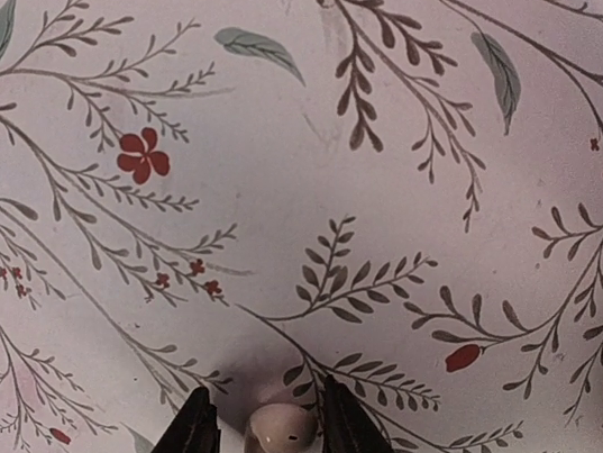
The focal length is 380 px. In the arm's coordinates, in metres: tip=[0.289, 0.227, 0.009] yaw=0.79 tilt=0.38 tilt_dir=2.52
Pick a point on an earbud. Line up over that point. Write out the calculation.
Earbud: pixel (281, 429)
Going straight down, the gripper lands at: (269, 402)
Offset right in the image ≈ 0.004 m
Offset up in the image ≈ -0.004 m
Image right, in the arm's axes = (cos(yaw), sin(yaw)) = (cos(0.79), sin(0.79)) = (0.704, 0.710)
Image up, in the arm's axes = (-sin(yaw), cos(yaw)) = (-0.710, 0.704)
Move = offset right · image right + offset up · image up = 0.004 · (0.704, 0.710) + (-0.004) · (-0.710, 0.704) = (0.006, 0.000) m
New position = tip + move = (0.289, 0.227) + (0.006, 0.000) = (0.295, 0.227) m
Length of the move = √(0.006² + 0.000²) = 0.006 m
Lined up before the move (within 0.02 m)? 0.006 < 0.02, so yes
